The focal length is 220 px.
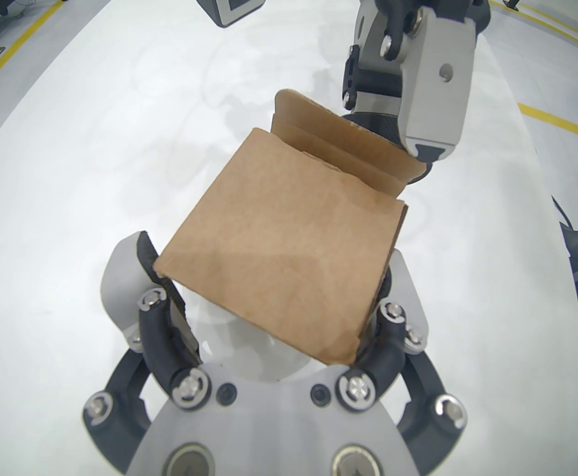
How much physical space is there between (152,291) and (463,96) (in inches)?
5.00

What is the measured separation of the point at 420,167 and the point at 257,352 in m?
0.139

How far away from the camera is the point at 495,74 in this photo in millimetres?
325

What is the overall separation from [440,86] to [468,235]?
184 mm

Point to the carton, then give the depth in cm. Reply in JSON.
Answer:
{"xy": [290, 257], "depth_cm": 8.6}

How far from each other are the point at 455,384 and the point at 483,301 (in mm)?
73

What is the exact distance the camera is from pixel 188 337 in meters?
0.080

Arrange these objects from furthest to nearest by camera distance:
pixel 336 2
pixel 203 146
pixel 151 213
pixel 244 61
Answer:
1. pixel 336 2
2. pixel 244 61
3. pixel 203 146
4. pixel 151 213

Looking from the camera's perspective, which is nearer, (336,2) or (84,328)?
(84,328)

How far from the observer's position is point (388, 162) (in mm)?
97

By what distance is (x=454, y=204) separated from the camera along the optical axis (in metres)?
0.215

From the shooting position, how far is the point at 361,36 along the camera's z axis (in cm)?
12.4

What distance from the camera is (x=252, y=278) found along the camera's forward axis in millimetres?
80

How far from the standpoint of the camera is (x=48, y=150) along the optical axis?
168mm

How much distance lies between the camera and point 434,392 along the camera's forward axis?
6.9cm

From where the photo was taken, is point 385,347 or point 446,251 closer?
point 385,347

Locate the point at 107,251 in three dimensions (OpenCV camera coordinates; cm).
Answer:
(-13.3, 1.0, 14.9)

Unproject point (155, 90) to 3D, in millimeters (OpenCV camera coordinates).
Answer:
(-135, -150, 208)
